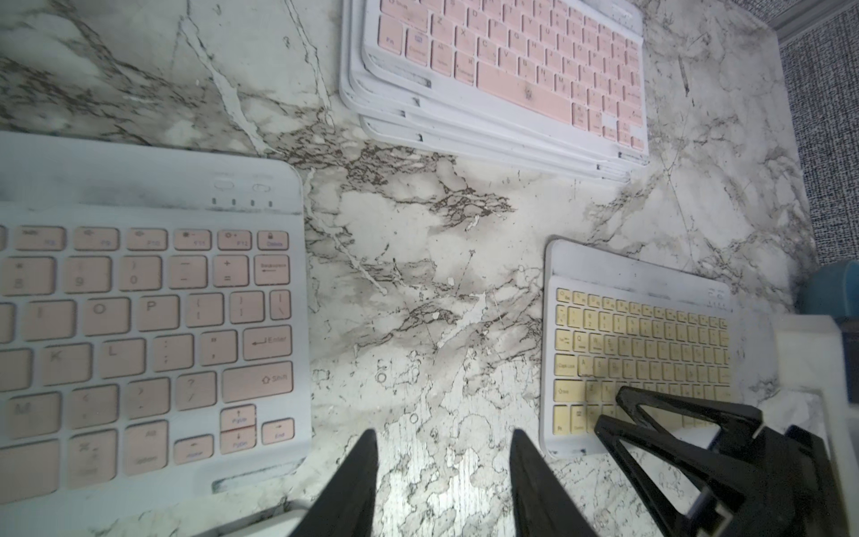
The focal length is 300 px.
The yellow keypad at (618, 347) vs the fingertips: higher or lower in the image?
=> higher
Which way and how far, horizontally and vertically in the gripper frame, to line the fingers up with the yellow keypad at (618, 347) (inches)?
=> right by 5.7 in; down by 2.9 in
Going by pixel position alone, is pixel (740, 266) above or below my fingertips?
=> above
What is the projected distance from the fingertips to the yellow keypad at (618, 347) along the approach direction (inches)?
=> 5.2 in
